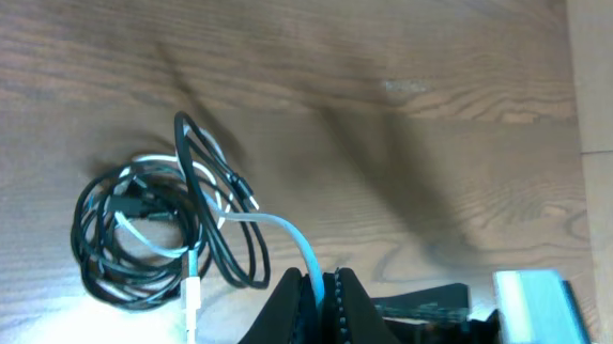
Verify: the point at (x=233, y=155) has smaller depth from the camera than the point at (x=98, y=98).
=> no
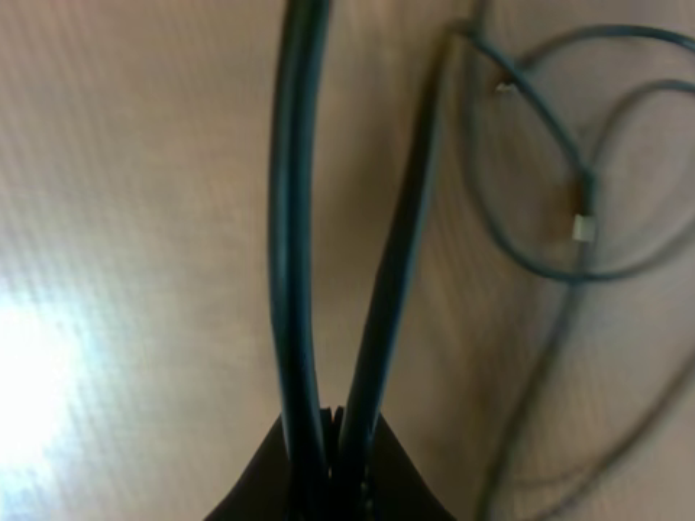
Verify: the point at (x=71, y=167) has smaller depth from the camera than the point at (x=290, y=427).
=> no
